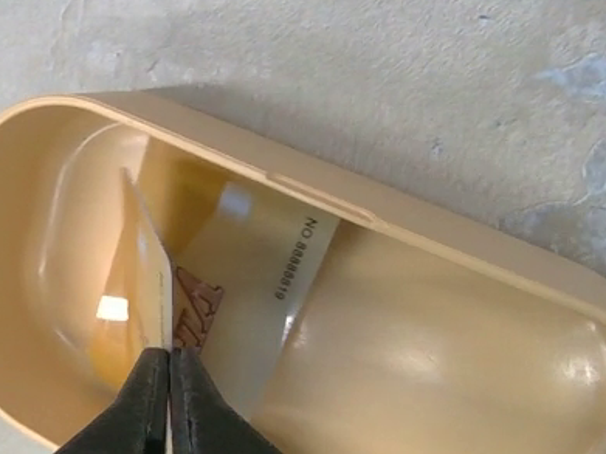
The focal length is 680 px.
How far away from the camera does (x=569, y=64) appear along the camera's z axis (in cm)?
17.3

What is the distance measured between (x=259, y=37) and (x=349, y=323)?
8.2cm

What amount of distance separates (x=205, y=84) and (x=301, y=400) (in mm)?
97

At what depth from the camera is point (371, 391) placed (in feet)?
0.646

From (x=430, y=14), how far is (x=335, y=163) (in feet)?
0.140

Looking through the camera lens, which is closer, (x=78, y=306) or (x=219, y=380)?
(x=219, y=380)

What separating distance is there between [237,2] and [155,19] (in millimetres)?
25

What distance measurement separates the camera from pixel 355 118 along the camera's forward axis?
187 millimetres

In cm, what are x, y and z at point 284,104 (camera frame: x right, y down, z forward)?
(-0.6, -3.3, 19.1)

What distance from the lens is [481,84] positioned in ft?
0.585

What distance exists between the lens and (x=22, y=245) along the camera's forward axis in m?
0.204

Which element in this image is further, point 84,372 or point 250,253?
point 84,372

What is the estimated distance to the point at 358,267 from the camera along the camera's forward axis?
7.48 inches

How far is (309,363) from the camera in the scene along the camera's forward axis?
20.0 cm

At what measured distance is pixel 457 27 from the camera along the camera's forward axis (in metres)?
0.177

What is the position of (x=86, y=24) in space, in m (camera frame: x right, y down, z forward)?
(-0.065, -0.061, 0.200)

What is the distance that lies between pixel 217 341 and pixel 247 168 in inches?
2.42

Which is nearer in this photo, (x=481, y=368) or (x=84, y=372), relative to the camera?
(x=481, y=368)

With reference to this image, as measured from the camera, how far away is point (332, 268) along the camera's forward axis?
19.1 cm

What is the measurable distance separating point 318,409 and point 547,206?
0.084 metres

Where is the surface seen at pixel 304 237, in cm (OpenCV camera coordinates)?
(0.0, 0.3, 18.2)
